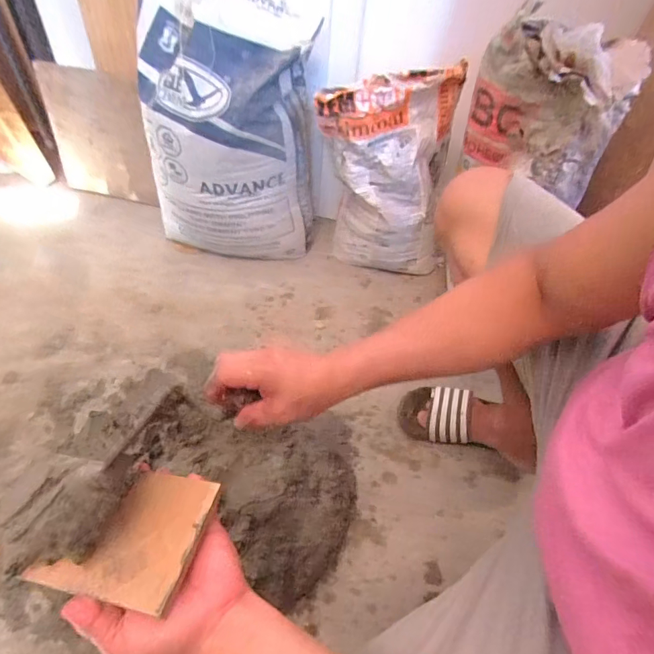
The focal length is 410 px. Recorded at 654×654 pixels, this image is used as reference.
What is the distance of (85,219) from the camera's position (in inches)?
44.05

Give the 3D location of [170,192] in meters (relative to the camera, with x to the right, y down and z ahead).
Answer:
(-0.337, -0.289, 0.886)

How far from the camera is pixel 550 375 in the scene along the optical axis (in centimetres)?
44.5

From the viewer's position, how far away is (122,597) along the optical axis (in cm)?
30.0

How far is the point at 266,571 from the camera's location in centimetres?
58.2

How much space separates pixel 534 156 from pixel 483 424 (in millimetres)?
426

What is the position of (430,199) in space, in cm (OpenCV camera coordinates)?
(21.4, -26.4, 85.5)

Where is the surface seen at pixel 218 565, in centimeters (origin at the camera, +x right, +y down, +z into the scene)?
(-8.7, 19.2, 33.2)

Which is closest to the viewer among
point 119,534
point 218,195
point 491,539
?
point 119,534

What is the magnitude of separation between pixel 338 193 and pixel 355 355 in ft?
2.658

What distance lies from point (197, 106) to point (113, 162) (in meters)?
0.509

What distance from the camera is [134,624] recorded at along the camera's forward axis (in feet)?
0.971

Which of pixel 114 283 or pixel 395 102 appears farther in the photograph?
pixel 114 283

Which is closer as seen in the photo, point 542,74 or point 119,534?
point 119,534

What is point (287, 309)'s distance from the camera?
93.4 centimetres

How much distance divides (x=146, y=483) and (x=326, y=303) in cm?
63.8

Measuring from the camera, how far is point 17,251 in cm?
102.2

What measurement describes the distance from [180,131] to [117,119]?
0.392m

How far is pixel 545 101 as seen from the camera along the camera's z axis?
1.908 ft

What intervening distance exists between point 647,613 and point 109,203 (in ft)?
4.296

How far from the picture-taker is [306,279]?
0.999 m

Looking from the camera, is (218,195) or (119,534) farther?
(218,195)

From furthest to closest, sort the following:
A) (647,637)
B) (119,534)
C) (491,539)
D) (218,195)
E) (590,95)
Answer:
1. (218,195)
2. (491,539)
3. (590,95)
4. (119,534)
5. (647,637)
